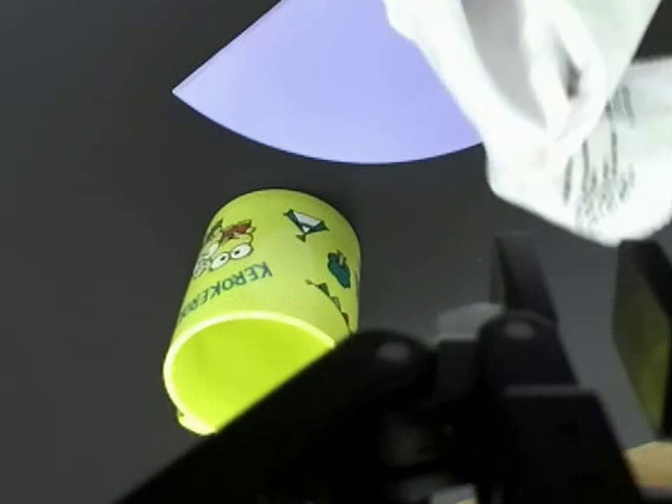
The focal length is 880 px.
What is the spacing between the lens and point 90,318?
0.530 meters

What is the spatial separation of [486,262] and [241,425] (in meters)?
0.389

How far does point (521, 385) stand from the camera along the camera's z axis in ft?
0.360

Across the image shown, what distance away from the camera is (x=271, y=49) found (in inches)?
16.17

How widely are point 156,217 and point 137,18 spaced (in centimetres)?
11.5

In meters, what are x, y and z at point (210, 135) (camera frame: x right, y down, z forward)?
(-0.062, -0.059, 0.445)

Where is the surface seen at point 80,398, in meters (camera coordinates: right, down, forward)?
(-0.158, 0.091, 0.575)

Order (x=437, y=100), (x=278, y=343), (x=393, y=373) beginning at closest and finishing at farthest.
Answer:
(x=393, y=373) < (x=437, y=100) < (x=278, y=343)

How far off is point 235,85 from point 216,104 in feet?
0.049

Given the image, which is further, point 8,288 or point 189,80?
point 8,288

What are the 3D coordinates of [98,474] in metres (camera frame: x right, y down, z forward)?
(-0.159, 0.150, 0.624)

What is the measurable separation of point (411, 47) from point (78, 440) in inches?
14.04

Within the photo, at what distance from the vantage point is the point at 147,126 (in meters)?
0.444

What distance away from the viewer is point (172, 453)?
1.983 ft

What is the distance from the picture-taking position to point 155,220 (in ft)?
1.579

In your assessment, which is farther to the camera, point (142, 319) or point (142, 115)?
point (142, 319)

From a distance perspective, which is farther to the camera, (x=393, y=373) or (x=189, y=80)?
(x=189, y=80)

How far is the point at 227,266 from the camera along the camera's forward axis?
418 mm

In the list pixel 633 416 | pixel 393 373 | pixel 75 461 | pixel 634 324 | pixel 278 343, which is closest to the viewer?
pixel 393 373

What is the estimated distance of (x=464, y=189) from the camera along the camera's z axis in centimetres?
45.4

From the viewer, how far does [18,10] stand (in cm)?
41.0

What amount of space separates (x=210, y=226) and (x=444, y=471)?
362mm
